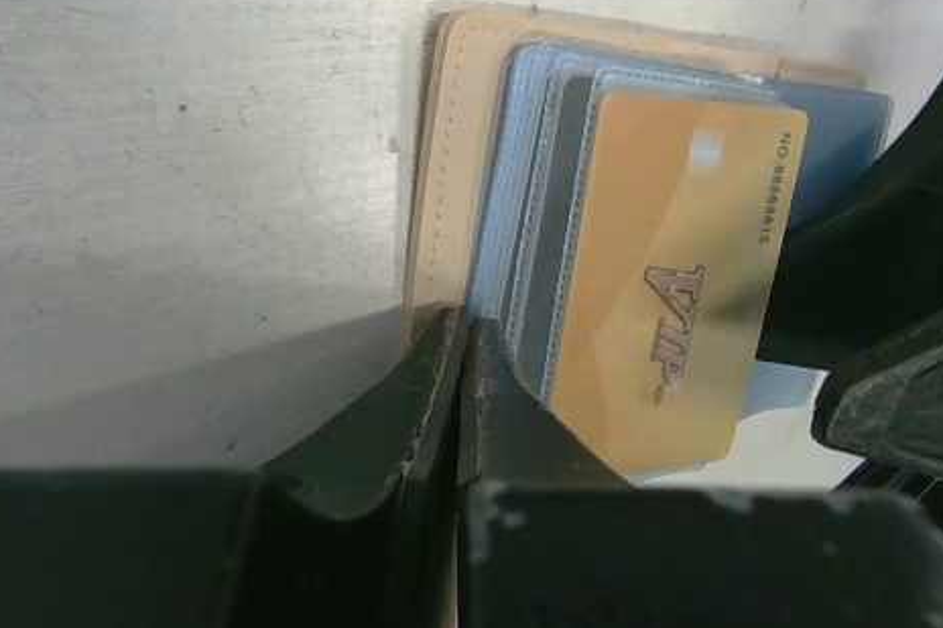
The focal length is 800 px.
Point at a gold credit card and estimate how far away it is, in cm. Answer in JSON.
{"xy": [689, 175], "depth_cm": 16.2}
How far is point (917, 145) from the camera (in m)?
0.20
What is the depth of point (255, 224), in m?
0.12
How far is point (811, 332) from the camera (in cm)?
19.2
